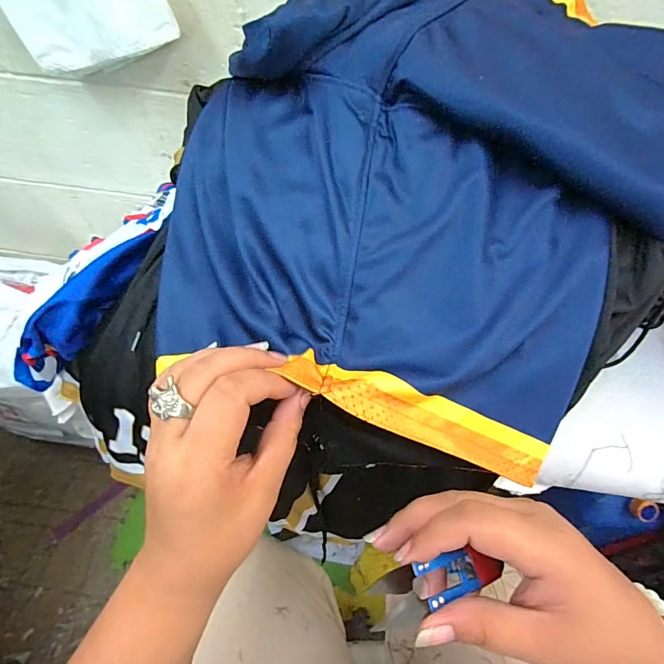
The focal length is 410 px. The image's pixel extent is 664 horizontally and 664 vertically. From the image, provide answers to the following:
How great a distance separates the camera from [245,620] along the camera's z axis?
0.441 m

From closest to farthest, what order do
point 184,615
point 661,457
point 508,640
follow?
point 508,640 → point 184,615 → point 661,457

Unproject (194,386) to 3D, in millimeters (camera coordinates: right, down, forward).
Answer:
(-66, 27, 202)

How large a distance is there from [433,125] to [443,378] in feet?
0.529

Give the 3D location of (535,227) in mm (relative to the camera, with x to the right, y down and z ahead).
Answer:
(133, -68, 259)

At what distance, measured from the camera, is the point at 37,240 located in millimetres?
932

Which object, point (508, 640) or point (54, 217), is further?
point (54, 217)

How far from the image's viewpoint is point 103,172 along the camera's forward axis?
78.6 centimetres

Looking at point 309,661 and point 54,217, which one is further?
point 54,217

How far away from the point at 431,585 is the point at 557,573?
0.075 m

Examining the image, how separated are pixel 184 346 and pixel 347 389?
4.97 inches

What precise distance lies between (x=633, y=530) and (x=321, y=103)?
80.4 cm

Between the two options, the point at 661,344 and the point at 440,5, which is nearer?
the point at 440,5

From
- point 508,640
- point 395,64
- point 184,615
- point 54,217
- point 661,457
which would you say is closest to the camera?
point 508,640

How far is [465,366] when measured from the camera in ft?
0.827

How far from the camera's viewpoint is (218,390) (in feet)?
0.646

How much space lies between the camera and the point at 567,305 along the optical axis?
0.257 meters

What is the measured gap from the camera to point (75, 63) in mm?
595

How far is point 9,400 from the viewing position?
87.0cm

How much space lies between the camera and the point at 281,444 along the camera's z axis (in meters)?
0.223

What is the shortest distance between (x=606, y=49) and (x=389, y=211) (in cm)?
19.4

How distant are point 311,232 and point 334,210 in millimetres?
20

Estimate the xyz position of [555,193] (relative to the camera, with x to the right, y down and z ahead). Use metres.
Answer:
(0.146, -0.089, 0.257)
